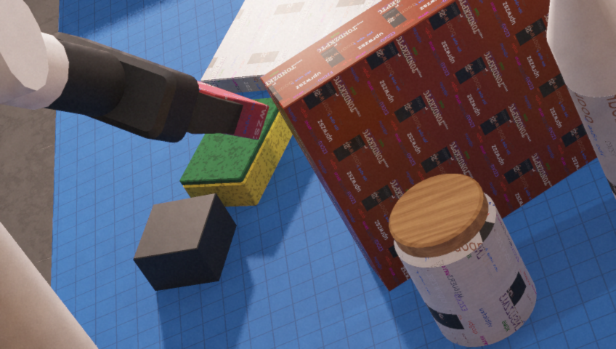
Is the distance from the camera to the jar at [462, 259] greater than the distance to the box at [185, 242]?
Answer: no
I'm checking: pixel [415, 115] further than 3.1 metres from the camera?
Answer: no
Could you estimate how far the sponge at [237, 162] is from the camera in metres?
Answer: Roughly 1.46 metres.
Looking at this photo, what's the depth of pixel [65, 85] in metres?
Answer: 1.07 metres or so.
